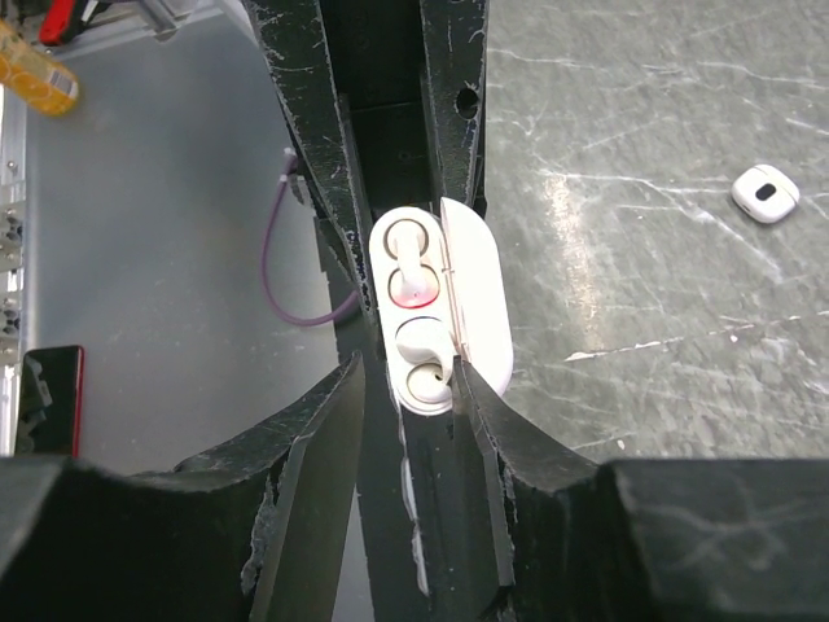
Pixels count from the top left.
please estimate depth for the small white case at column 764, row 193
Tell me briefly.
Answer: Roughly 0.467 m from the viewpoint.
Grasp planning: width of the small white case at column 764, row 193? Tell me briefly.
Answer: Maybe 0.054 m.
